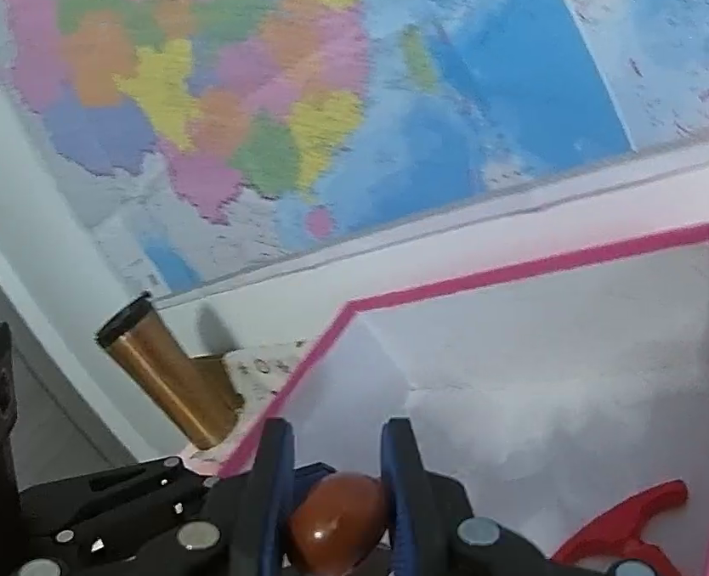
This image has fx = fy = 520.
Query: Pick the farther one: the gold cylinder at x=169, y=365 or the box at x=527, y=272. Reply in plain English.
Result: The gold cylinder is deeper.
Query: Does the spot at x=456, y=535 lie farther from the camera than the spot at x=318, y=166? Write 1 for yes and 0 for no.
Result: 0
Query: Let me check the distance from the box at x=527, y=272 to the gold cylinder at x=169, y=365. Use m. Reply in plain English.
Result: ~0.425 m
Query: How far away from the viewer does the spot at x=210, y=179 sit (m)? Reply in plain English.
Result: The depth is 0.516 m.
